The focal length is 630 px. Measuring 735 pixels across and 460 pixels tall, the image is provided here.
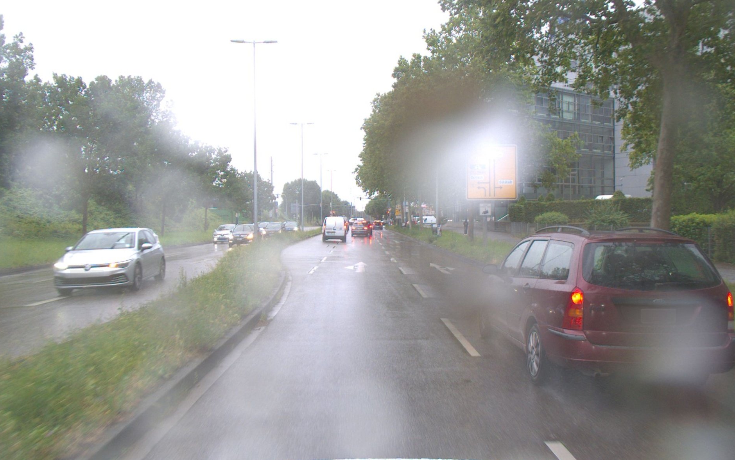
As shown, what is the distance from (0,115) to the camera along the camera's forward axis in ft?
77.1

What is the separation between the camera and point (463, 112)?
34232 millimetres

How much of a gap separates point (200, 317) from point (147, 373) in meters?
1.80

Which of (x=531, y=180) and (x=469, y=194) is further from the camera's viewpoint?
(x=531, y=180)

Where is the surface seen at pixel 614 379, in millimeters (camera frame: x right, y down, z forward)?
(1913, 1102, 4890)

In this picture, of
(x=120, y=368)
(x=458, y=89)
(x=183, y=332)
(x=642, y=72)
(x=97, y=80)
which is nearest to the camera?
(x=120, y=368)

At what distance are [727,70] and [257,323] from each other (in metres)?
15.2

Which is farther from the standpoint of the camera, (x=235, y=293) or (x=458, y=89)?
(x=458, y=89)

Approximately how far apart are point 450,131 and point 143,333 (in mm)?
29937

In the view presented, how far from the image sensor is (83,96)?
119 feet

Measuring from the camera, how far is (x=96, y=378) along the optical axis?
487cm

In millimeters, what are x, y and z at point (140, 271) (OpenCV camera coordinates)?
(-5380, 941, 15009)

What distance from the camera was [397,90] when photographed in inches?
1436

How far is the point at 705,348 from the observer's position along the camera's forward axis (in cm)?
428

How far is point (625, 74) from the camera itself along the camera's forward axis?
1935cm

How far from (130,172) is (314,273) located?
22285 millimetres

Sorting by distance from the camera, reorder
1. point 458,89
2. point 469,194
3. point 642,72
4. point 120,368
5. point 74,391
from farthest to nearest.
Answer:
point 458,89 → point 469,194 → point 642,72 → point 120,368 → point 74,391

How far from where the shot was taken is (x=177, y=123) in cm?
6602

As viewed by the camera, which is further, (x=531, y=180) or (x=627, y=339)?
(x=531, y=180)

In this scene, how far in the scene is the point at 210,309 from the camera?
8018mm

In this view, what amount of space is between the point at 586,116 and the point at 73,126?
27577mm

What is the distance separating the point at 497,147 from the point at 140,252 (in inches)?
828

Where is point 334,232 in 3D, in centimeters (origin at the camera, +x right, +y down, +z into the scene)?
(-242, 15, 4614)
